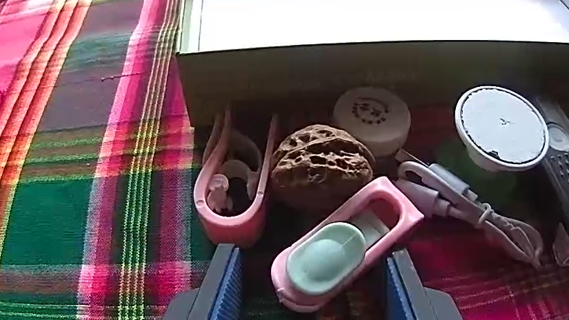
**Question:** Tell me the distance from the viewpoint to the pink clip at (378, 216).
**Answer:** around 0.121 m

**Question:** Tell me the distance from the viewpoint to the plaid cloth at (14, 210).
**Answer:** around 0.134 m

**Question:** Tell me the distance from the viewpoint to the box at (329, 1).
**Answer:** around 0.221 m

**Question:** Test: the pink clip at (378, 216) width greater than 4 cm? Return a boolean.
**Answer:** false

